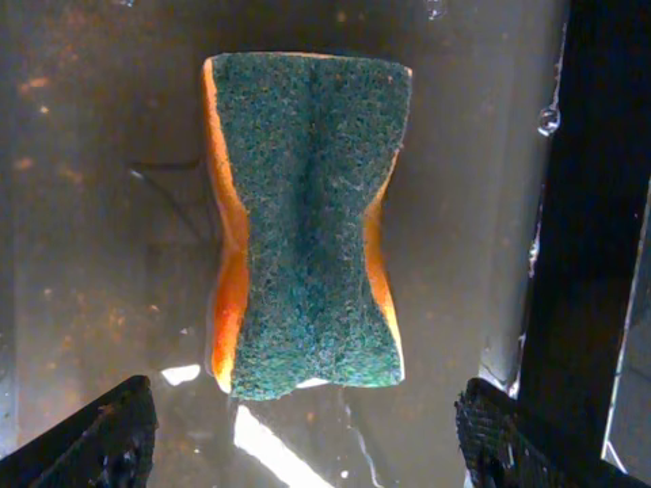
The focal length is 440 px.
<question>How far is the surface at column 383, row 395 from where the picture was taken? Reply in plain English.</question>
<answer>It's roughly 6.0 inches from the lens.</answer>
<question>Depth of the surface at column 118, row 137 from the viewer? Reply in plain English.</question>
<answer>4.8 inches or so.</answer>
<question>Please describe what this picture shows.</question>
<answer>The picture shows a sponge with a dark green scouring surface and orange sides on a wet, shiny brownish-grey surface, with dark gripper fingers visible at the lower corners.</answer>
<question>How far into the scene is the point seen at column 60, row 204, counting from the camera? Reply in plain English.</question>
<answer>Maybe 4.8 inches.</answer>
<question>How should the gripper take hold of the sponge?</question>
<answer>Gently, across its narrow middle.</answer>
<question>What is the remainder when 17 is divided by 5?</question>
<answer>The remainder is 2.</answer>
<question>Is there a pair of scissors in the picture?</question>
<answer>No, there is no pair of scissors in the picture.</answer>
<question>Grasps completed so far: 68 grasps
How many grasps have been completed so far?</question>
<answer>A total of 68 grasps have been completed so far.</answer>
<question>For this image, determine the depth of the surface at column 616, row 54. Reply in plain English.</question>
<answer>Roughly 5.1 inches from the viewpoint.</answer>
